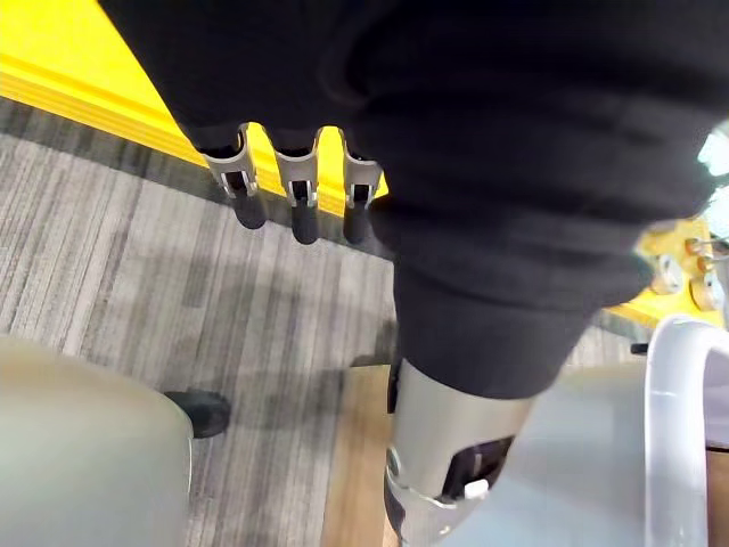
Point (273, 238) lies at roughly 26.0 in from the camera.
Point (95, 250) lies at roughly 21.0 in from the camera.
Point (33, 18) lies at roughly 14.3 in from the camera.
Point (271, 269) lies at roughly 25.4 in from the camera.
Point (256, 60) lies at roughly 2.5 in from the camera.
